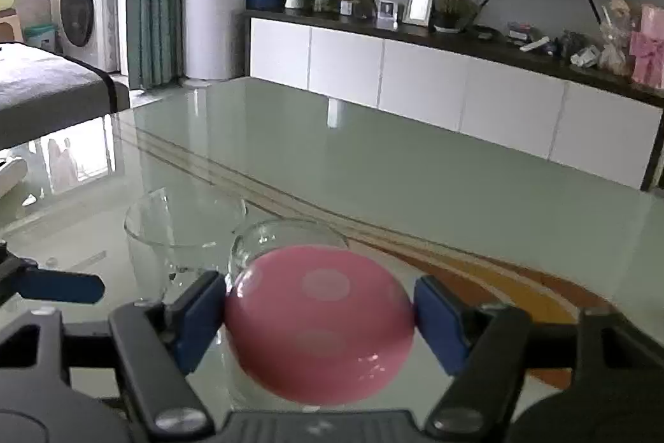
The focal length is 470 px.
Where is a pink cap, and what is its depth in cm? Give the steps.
Position in the image: (316, 324)
Endpoints: (225, 321), (413, 329)
Apparent size = √((413 - 225)² + (329 - 321)²) = 188 px
Real size ≈ 4.8 cm
Depth = focal length · real size / apparent size = 470 · 4.8 / 188 = 12.0 cm
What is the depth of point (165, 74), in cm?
242.6
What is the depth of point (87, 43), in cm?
254.1
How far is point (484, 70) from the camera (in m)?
1.62
